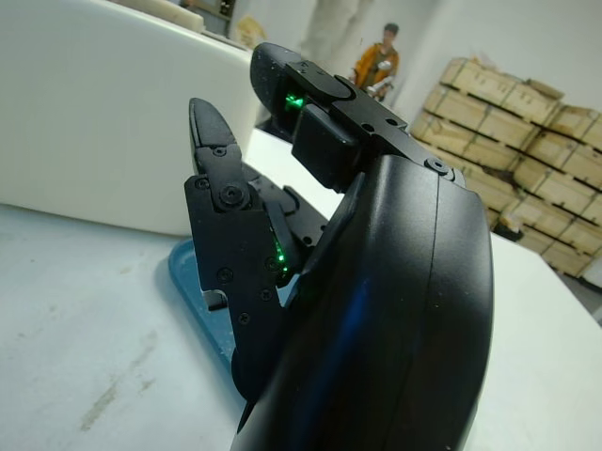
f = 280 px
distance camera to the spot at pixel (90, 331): 0.168m
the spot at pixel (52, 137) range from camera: 0.197m
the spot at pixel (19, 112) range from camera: 0.185m
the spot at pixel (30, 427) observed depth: 0.123m
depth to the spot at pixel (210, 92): 0.197m
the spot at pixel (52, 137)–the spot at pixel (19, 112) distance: 0.023m
